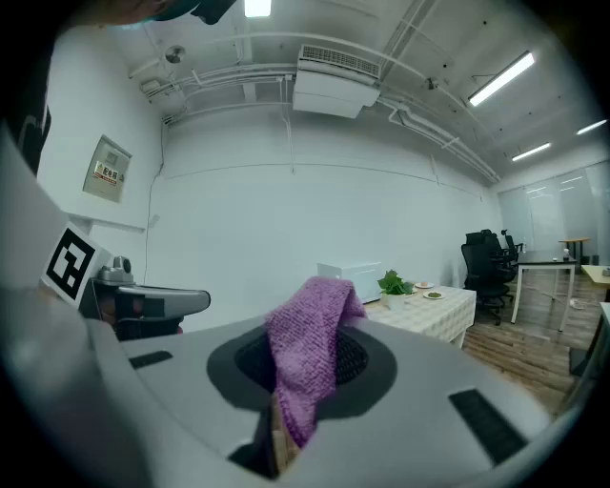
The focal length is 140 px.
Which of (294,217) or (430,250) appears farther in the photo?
(430,250)

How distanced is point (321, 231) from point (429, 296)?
114.5cm

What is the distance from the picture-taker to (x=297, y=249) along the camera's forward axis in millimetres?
1508

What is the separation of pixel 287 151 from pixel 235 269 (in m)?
1.476

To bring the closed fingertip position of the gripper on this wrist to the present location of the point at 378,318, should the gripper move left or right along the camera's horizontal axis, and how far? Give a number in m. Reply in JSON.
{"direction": "right", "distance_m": 0.373}

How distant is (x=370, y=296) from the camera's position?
0.826 metres

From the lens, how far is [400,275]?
171.7cm

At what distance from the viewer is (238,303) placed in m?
1.370

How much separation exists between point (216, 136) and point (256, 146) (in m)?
0.579

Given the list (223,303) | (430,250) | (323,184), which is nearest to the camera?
(223,303)

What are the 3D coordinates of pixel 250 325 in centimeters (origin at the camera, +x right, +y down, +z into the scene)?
(-3.5, 5.3, 7.9)

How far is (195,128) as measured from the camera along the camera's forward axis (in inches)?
53.79

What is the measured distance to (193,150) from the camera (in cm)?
136.2

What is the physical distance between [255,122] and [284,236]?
1567 millimetres

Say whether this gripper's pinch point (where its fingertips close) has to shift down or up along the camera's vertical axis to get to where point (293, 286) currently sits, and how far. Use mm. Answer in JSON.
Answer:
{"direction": "down", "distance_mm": 421}

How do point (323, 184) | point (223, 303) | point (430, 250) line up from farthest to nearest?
point (430, 250), point (323, 184), point (223, 303)

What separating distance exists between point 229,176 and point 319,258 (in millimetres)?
1371

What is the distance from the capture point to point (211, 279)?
4.382 ft

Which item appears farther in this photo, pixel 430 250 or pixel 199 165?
pixel 430 250

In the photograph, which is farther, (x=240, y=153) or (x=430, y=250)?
(x=430, y=250)

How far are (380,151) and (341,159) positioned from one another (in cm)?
74.6

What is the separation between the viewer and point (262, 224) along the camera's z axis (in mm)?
1460

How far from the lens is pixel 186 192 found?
1.338 meters

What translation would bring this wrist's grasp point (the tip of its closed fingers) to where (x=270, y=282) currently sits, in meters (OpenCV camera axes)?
(-0.359, 0.374, 1.334)

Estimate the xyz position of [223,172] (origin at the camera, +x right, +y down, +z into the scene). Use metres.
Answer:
(-0.936, -0.797, 1.420)

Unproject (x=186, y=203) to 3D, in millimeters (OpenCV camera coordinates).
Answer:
(-1354, -435, 1331)

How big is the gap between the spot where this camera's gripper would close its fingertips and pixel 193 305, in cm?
12.4
